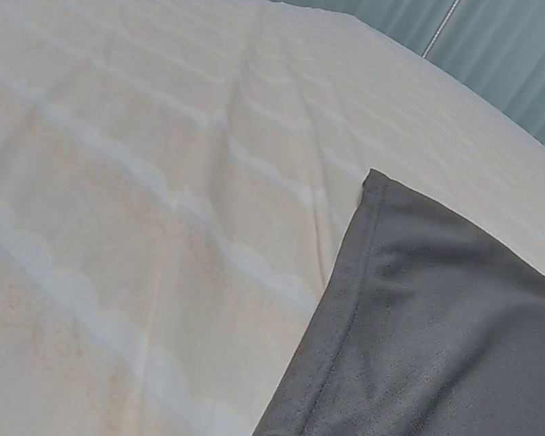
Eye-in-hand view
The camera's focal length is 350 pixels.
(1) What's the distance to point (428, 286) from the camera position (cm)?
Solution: Approximately 20.1 cm.
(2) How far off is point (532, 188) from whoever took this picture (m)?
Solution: Approximately 0.506 m.
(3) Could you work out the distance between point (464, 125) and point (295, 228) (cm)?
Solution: Approximately 55.0 cm.
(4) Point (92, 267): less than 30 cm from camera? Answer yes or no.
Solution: Yes.
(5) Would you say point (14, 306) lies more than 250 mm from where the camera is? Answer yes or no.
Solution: No.
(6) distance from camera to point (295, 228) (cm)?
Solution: Approximately 20.6 cm.
